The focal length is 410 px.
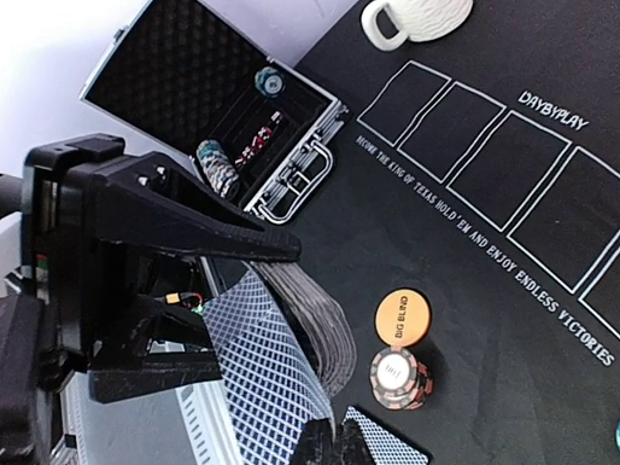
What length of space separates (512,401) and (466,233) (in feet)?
0.456

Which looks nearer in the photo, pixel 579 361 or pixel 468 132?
pixel 579 361

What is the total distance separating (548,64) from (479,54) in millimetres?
80

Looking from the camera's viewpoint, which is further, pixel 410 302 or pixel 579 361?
pixel 410 302

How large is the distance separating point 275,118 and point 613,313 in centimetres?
45.1

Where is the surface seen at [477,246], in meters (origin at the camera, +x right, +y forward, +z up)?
(0.133, 0.309, -0.012)

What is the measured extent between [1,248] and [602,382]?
0.325 meters

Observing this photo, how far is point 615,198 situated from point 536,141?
86mm

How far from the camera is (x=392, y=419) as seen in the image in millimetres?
300

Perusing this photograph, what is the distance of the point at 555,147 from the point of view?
288 millimetres

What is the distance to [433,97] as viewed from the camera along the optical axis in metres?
0.395

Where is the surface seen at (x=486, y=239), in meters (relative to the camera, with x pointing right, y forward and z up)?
(0.140, 0.305, -0.006)

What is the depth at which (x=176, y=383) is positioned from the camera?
0.152m

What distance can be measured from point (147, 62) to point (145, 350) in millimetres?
461

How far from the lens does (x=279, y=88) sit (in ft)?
1.846

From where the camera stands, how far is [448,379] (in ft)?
0.933

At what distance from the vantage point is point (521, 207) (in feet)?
0.965

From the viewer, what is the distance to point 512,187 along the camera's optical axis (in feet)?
1.000

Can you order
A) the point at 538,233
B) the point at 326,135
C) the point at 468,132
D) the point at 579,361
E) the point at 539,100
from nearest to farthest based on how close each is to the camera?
the point at 579,361 → the point at 538,233 → the point at 539,100 → the point at 468,132 → the point at 326,135

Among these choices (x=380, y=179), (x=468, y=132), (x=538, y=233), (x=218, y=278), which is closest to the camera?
(x=538, y=233)

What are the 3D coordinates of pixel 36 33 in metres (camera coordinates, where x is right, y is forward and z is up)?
(-0.383, 0.438, 0.273)

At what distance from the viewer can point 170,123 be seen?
0.577 m
